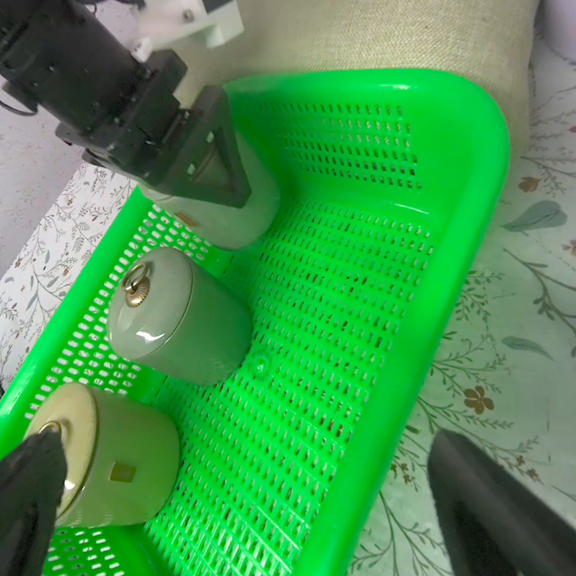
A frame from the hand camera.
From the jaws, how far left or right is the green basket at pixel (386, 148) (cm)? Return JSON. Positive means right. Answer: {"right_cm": 9.8}
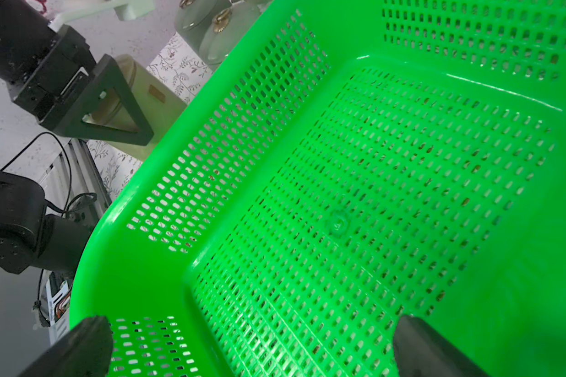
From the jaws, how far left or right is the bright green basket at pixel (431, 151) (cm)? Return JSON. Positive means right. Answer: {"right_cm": 14.1}
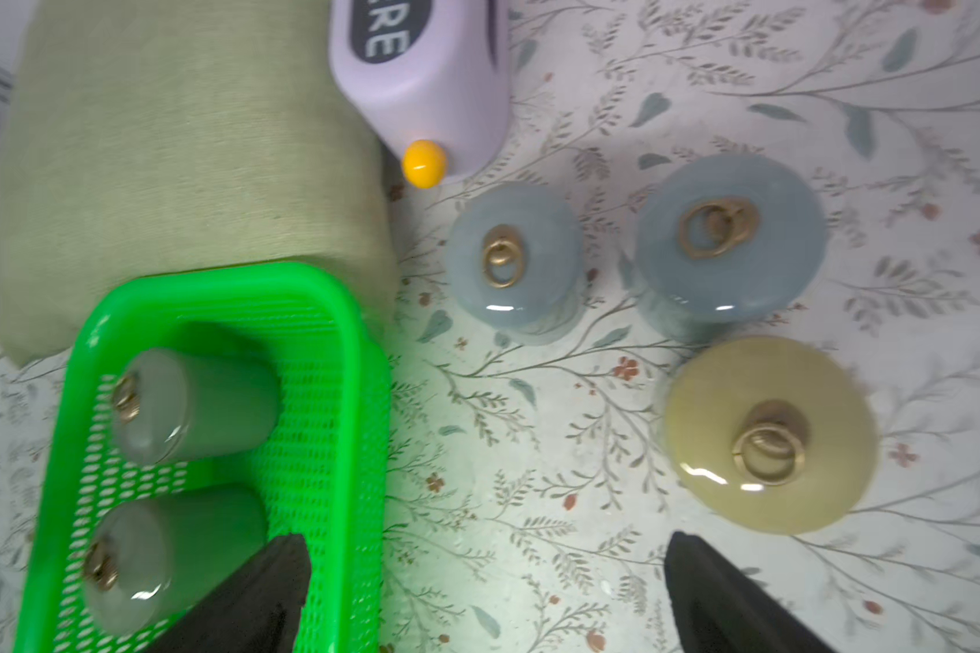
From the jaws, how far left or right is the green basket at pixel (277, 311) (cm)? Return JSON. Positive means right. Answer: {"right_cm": -16.2}
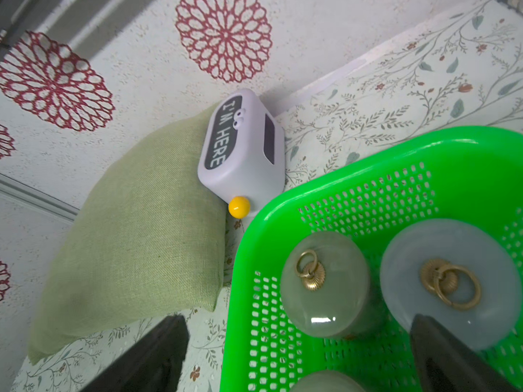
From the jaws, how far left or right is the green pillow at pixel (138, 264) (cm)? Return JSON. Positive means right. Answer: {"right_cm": -21.9}
